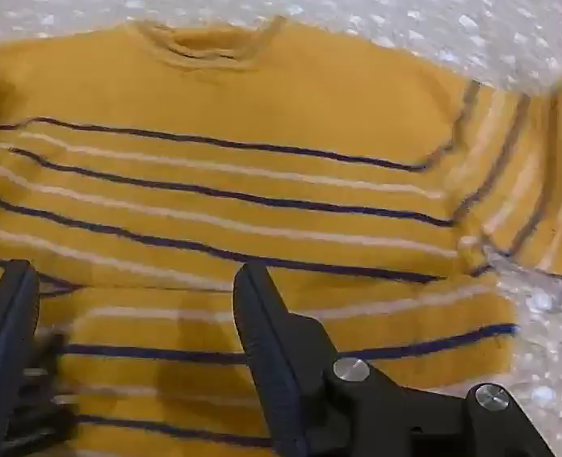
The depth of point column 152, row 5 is 40.4 cm.
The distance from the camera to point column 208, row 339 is 20.7 cm.
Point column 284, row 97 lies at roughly 30.5 cm from the camera.
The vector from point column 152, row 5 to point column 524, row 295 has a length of 37.9 cm.
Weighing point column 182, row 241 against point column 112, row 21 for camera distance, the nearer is point column 182, row 241.
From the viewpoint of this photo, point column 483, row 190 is 23.0 cm away.
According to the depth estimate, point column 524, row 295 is 21.0 cm from the camera.
